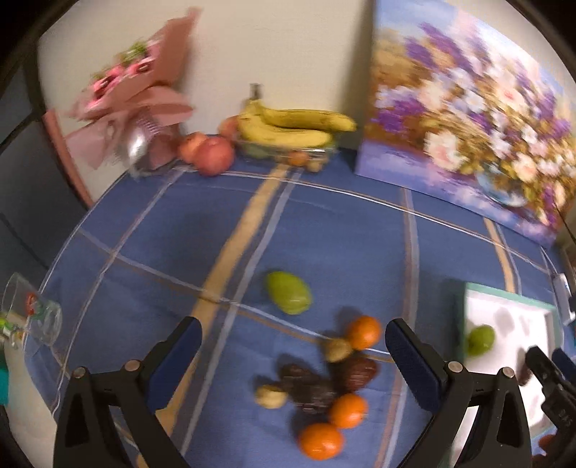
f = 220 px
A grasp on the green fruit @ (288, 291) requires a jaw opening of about four centimetres.
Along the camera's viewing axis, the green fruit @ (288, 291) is twenty-one centimetres out.
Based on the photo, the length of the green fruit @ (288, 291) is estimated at five centimetres.
